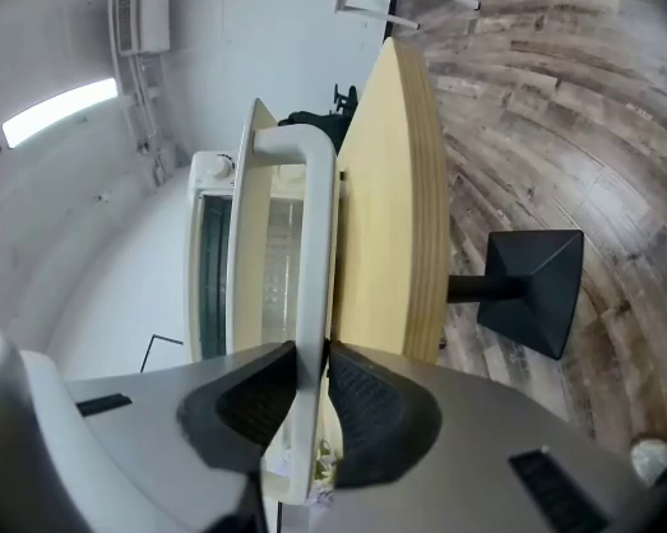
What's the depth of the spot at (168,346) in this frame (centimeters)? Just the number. 87.6
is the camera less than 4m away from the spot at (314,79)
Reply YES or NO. YES
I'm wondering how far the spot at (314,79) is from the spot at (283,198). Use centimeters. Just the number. 264.6
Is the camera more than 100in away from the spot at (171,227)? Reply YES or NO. NO
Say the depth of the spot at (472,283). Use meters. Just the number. 0.478
